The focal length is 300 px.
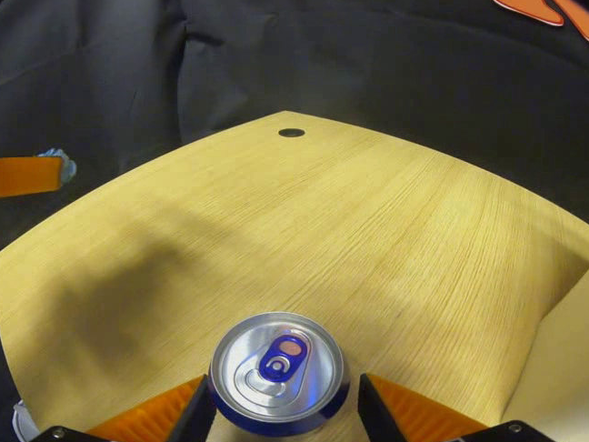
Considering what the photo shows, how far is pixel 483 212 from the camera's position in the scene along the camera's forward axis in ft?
1.192

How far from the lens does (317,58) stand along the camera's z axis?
0.542 meters

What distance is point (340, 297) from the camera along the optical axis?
10.00 inches

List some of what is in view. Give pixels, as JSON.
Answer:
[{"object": "paper", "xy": [68, 172]}, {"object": "pop can", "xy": [279, 367]}]

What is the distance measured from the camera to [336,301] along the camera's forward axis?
25.1 centimetres

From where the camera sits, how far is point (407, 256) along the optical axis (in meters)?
0.295

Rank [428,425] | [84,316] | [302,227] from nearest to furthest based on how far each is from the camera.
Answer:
[428,425] → [84,316] → [302,227]

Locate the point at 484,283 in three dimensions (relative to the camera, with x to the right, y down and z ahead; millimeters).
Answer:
(206, 68, 259)

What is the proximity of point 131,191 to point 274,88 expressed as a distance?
451 mm

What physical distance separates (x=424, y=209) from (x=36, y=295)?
1.709ft

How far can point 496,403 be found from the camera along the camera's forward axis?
0.150 metres

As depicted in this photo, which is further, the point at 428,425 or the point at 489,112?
the point at 489,112

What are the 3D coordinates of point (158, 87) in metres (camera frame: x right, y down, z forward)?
(-0.319, -0.382, 0.584)

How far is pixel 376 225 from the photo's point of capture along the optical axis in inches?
13.34

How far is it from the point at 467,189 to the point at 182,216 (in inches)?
16.98

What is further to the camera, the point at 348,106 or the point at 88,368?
the point at 348,106

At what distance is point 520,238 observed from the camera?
1.038 ft

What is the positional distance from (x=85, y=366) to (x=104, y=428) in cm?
17.2
